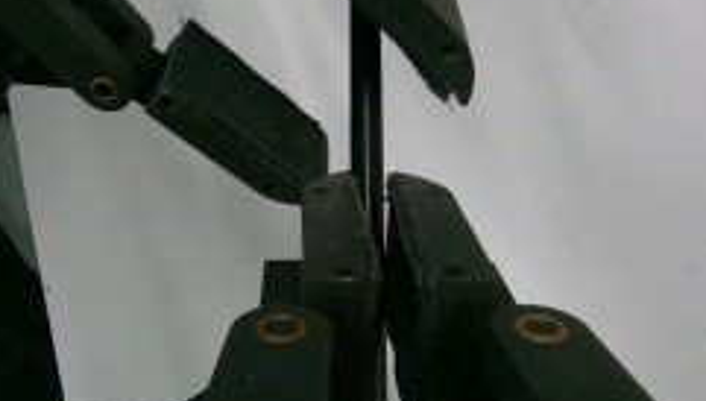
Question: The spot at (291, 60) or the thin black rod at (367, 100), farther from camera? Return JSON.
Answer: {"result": "spot at (291, 60)"}

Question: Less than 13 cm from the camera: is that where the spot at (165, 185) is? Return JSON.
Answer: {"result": false}

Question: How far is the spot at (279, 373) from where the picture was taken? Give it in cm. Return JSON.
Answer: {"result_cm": 6.4}

